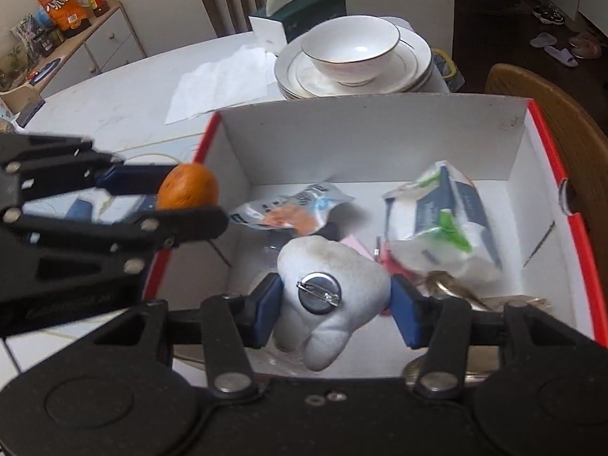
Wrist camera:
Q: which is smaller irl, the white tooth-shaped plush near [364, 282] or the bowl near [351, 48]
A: The white tooth-shaped plush.
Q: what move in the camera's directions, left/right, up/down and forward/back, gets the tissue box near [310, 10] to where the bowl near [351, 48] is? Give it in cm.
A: Right by 6.0cm / down by 10.8cm / back by 8.5cm.
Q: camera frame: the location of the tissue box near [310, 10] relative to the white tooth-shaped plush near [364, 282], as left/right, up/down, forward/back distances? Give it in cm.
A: Left by 5.2cm / up by 32.5cm / forward by 35.8cm.
